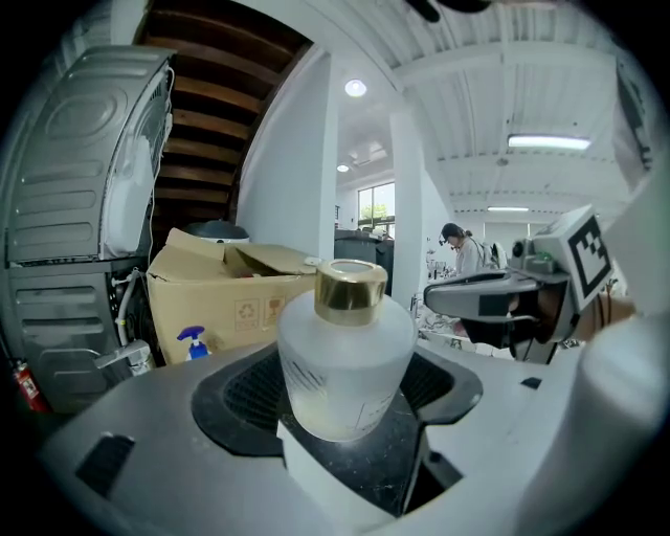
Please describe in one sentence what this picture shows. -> A fisheye view shows a frosted bottle with a gold cap in the foreground, with an open cardboard box, stacked grey appliances and a person in a bright white room behind it.
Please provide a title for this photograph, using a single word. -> Bottle
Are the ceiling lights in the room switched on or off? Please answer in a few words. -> They are switched on.
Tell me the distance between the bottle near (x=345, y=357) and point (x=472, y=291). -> 0.4 ft
